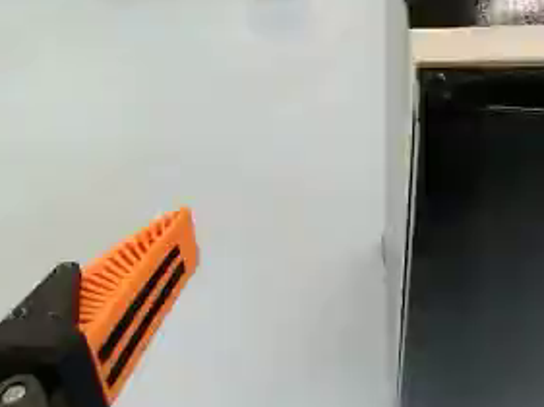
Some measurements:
(1) Is point 8,0 set back farther from the camera than the fridge door at 521,258?
A. No
B. Yes
Solution: B
(2) distance camera point 283,334
A. 177.5 centimeters
B. 103.5 centimeters
C. 522.0 centimeters
D. 304.4 centimeters
Solution: B
(3) Estimate how far from the lens point 349,287 is.
A. 343.6 centimeters
B. 191.7 centimeters
C. 106.9 centimeters
D. 616.0 centimeters
Solution: C
